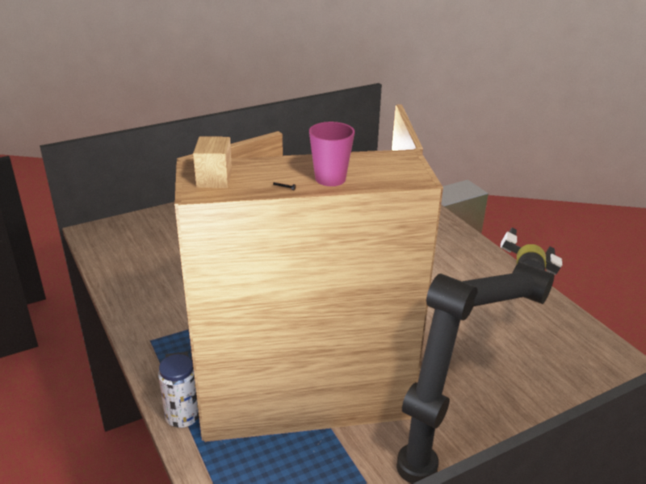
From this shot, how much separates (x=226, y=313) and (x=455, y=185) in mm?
1694

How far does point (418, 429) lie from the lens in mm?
1336

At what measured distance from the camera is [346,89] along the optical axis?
246.3cm

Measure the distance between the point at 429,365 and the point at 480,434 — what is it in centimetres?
34.3

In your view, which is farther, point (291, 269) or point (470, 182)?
point (470, 182)

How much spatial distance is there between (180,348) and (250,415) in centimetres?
34.8

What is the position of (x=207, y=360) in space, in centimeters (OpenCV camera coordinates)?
(-22.6, 23.4, 135.9)

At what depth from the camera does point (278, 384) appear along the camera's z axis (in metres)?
1.423

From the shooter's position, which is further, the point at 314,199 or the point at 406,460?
the point at 406,460

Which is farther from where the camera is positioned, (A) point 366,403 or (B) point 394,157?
(A) point 366,403

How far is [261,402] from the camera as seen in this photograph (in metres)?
1.444

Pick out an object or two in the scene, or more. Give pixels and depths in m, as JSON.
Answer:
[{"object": "jar", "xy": [178, 390], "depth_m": 1.446}, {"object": "block", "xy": [212, 162], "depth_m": 1.186}, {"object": "cup", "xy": [331, 152], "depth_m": 1.178}]

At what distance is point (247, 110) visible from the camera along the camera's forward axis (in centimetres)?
230.0

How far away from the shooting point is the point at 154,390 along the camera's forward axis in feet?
5.266

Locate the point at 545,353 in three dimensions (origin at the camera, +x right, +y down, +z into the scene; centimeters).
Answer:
(55.9, 28.1, 173.6)

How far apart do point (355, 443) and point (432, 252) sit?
18.65 inches

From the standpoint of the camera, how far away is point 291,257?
1254 mm

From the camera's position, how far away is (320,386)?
1.446m
